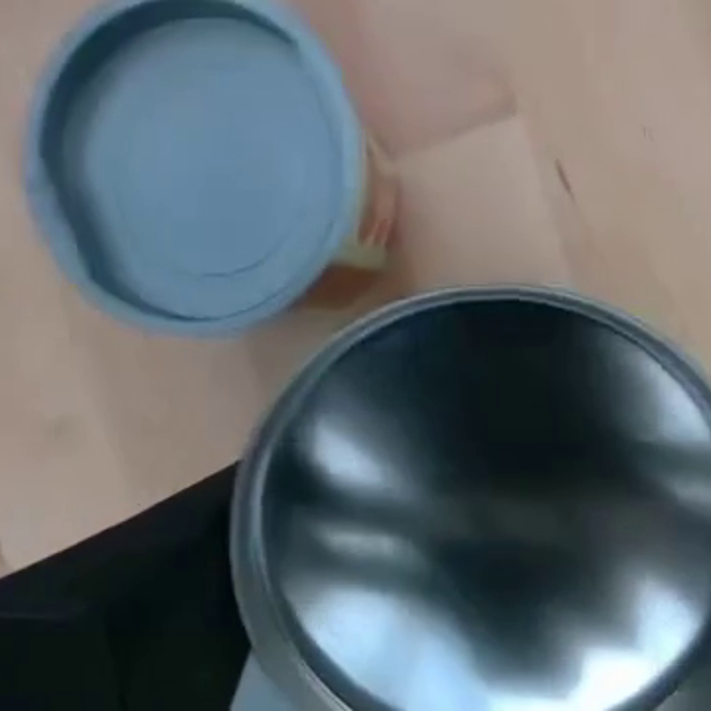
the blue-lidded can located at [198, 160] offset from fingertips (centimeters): 6.2 to the left; 4.8 up; 3.9 forward
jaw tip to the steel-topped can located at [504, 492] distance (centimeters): 2.7
